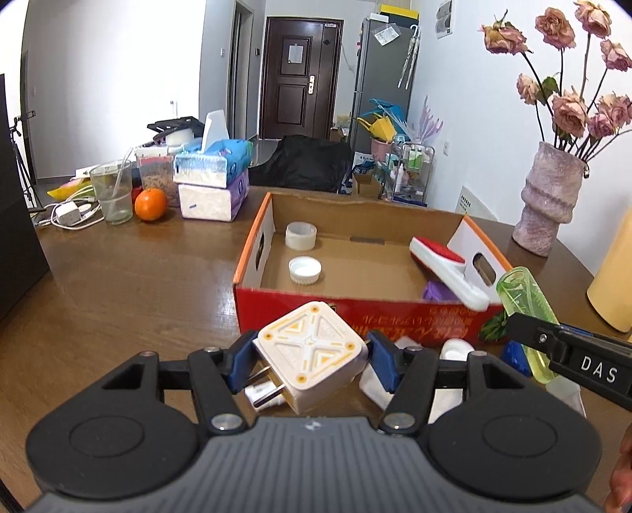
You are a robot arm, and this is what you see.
how far away is the spot at column 166, row 440 from the camera in this shot
Report lengths in centimetres. Number only. Answer: 4.8
Report the depth value at the spot at column 171, row 204. Report lengths in centimetres. Number only. Answer: 52.7
Estimate the true distance between the spot at column 515, row 309 and the spot at column 249, row 75. Report lengths in centimetres. Number only. Answer: 434.9
